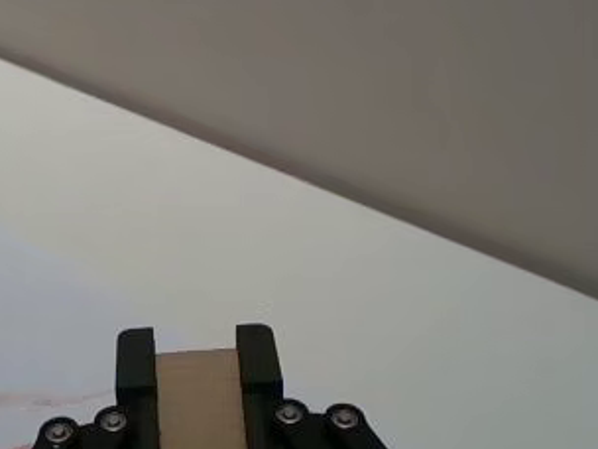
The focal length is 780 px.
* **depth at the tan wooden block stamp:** 153 mm
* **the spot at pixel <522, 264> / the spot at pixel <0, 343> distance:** 232 mm
